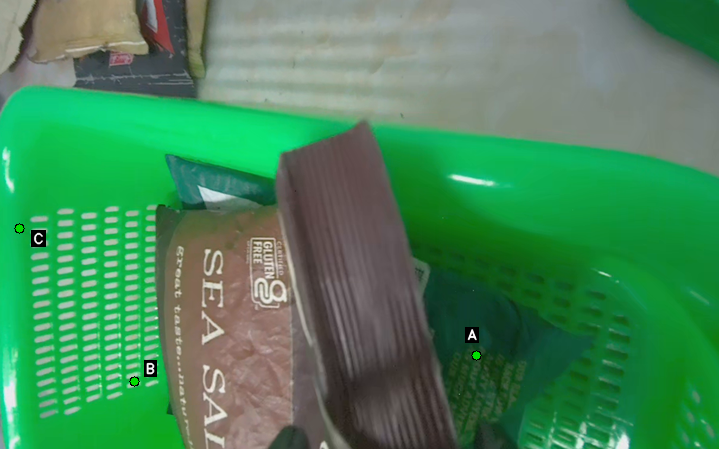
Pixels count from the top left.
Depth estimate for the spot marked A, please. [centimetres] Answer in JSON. {"result_cm": 14.1}
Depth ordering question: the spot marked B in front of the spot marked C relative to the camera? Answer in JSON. {"result": false}
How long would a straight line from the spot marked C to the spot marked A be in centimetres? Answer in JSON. {"result_cm": 26.3}
